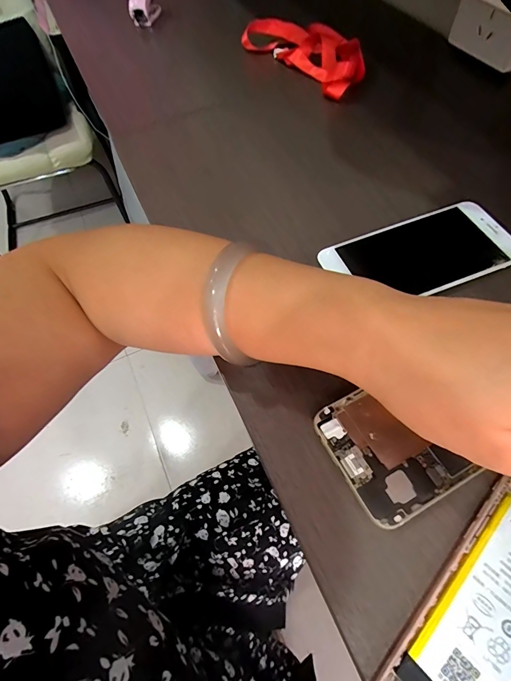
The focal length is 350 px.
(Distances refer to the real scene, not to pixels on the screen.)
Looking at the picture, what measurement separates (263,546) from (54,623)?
1.087 ft

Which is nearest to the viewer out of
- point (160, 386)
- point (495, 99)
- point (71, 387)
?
point (71, 387)

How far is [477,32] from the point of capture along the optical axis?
14.38 inches

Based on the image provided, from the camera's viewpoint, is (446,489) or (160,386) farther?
(160,386)

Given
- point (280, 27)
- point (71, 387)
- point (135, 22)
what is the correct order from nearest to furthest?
point (71, 387) < point (280, 27) < point (135, 22)

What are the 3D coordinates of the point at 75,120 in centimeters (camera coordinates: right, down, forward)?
(-56.6, -69.3, 110.4)

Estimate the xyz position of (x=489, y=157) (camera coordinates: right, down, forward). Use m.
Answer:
(0.206, -0.161, 0.309)

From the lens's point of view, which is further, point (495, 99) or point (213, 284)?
point (495, 99)

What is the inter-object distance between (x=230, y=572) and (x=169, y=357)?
0.809m

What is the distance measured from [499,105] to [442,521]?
1.280ft

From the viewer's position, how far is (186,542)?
0.427 metres

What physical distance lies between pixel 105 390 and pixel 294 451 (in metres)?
1.075

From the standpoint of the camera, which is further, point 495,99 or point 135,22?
point 135,22

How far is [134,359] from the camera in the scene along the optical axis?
3.922 ft

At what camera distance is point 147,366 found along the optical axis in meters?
1.191

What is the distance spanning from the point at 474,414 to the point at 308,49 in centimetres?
45.6

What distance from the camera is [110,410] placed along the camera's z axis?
1.098 meters

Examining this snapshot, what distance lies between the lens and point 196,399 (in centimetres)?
116.7

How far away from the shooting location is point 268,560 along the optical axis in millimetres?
459

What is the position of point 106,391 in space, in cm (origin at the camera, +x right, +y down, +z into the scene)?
(-48.2, 16.6, 113.3)

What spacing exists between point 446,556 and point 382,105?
0.386 metres

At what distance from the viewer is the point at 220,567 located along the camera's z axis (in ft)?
1.404

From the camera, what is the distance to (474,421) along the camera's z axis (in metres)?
0.124
